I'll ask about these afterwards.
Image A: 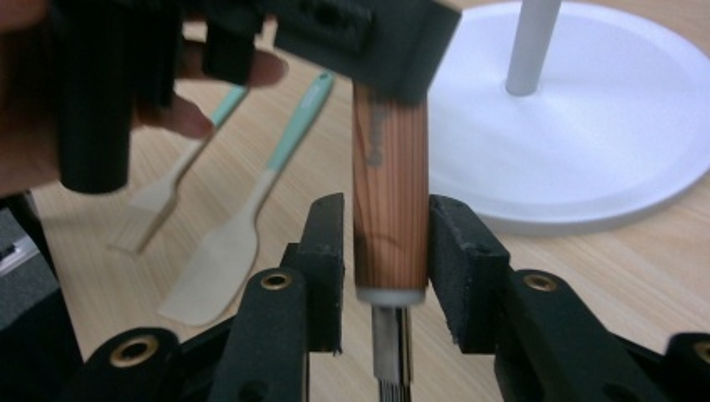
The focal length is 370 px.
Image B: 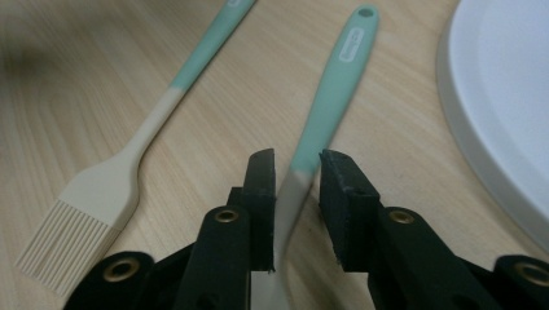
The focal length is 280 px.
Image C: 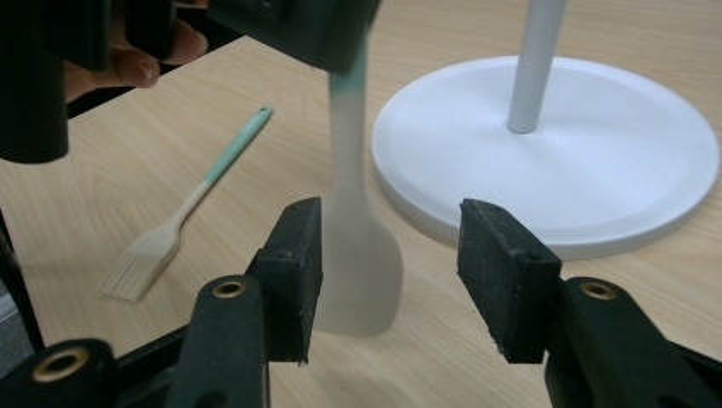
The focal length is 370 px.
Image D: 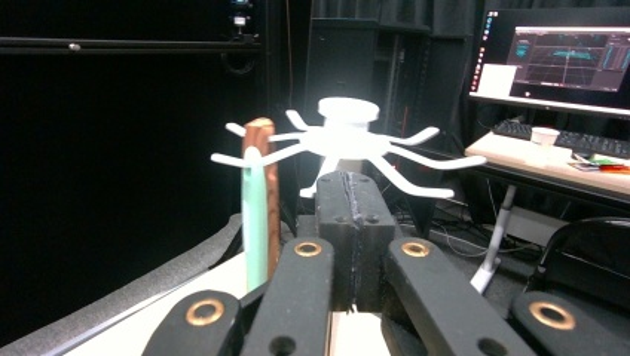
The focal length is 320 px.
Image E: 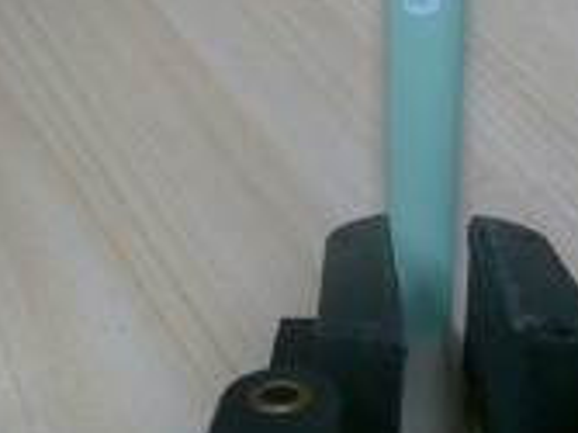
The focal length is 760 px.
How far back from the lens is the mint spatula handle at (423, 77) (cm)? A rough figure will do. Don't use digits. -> twelve centimetres
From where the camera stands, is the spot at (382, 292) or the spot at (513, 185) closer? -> the spot at (382, 292)
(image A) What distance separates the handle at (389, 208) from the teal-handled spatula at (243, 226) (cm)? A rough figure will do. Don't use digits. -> sixteen centimetres
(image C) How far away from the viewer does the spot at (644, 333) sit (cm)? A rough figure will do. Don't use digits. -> six centimetres
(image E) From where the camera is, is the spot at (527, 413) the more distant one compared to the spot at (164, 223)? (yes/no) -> no
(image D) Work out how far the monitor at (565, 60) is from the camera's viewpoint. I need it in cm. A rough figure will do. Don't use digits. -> one hundred twenty centimetres
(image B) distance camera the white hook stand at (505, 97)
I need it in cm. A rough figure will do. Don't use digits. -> eleven centimetres
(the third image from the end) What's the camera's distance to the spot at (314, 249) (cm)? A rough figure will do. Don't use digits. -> nine centimetres
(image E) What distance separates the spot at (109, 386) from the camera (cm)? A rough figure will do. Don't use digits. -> twelve centimetres
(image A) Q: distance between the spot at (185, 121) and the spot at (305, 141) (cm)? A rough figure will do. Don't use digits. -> nine centimetres
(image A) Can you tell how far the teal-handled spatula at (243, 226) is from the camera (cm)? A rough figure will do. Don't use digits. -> twenty-two centimetres
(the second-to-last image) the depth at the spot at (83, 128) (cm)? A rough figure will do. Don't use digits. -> one hundred five centimetres
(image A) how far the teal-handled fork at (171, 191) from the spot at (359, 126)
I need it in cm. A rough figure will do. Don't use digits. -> twenty centimetres
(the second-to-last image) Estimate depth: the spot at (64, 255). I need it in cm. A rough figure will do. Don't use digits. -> one hundred eleven centimetres
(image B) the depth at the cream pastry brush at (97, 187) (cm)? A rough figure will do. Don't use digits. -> twelve centimetres
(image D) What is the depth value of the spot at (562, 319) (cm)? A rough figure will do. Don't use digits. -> five centimetres
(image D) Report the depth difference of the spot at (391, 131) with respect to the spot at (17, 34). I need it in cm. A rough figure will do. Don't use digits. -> one hundred eight centimetres
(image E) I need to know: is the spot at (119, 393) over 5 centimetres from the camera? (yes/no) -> yes
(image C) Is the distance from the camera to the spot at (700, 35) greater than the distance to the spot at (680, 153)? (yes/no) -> yes
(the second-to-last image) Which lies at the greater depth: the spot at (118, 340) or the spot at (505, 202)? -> the spot at (505, 202)
